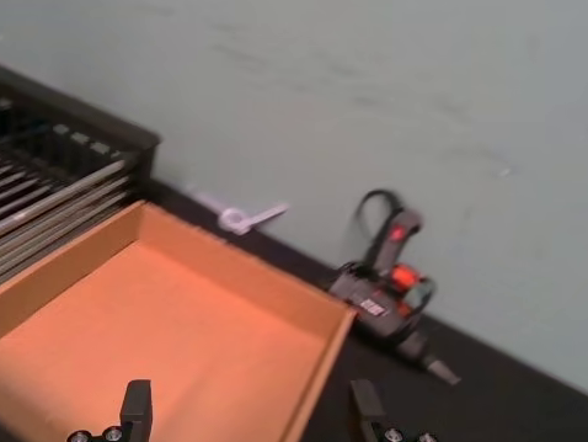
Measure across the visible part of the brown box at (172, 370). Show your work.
Actual size ≈ 20.0 cm
Opposite edges: (3, 284), (299, 435)
Size in pixels = sqrt((299 - 3)^2 + (435 - 284)^2) = 332 px
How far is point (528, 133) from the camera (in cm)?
35.0
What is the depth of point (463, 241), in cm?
40.6
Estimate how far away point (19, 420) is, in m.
0.259
